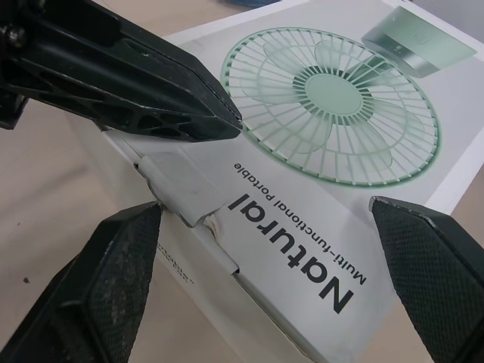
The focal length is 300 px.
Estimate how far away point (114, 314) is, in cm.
6.5
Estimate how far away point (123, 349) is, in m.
0.069
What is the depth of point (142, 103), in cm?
9.0
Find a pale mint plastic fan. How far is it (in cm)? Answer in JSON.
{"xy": [327, 106], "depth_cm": 14.0}
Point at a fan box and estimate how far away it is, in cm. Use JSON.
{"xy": [269, 242], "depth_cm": 9.7}
